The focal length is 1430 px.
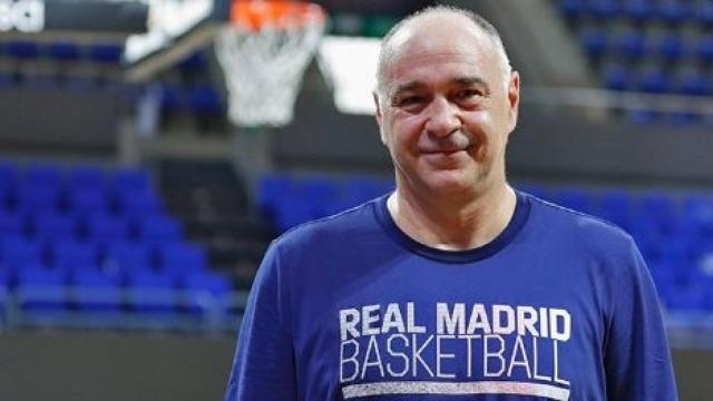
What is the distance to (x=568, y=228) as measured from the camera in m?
1.96

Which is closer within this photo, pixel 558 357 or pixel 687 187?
pixel 558 357

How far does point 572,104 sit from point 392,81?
12.3 metres

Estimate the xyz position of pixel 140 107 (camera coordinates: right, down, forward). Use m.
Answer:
(-2.01, -0.87, 13.28)

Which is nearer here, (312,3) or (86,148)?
(312,3)

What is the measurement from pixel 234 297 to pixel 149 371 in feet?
12.5

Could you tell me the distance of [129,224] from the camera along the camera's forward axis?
435 inches

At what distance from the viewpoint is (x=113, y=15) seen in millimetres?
8508

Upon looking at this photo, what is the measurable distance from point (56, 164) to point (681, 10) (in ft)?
23.6

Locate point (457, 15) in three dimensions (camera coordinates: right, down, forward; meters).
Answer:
(0.13, -0.25, 1.91)

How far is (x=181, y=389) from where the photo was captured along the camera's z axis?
18.5ft

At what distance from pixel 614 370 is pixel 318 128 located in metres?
11.6

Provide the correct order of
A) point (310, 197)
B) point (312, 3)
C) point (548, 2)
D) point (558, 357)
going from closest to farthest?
point (558, 357) → point (312, 3) → point (310, 197) → point (548, 2)

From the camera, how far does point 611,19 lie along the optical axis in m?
15.6

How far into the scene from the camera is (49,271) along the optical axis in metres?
9.77

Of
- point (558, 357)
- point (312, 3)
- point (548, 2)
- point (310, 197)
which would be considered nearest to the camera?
point (558, 357)

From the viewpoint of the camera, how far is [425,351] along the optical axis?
1839mm

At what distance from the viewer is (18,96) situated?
13.0 meters

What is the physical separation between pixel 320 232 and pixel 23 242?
864 cm

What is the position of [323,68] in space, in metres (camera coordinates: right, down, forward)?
(-0.32, -1.27, 13.78)

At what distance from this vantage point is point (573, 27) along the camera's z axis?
15.4 metres

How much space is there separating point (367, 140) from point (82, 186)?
3.11 metres

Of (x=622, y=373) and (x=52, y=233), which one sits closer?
(x=622, y=373)
